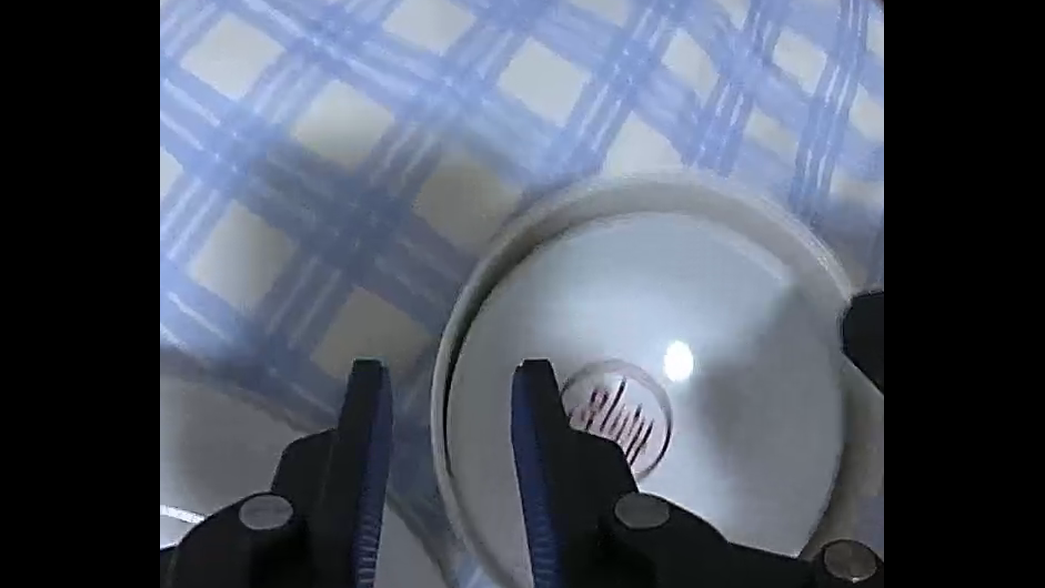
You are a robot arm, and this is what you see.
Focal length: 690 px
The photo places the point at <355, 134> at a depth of 223 mm.
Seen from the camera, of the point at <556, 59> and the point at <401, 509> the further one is the point at <556, 59>.
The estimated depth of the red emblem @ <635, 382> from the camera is 191 mm.
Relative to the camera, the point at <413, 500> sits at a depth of 203 mm.
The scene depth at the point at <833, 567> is 72 mm.
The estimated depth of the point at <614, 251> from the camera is 184 mm.
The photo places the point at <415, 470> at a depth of 206 mm.
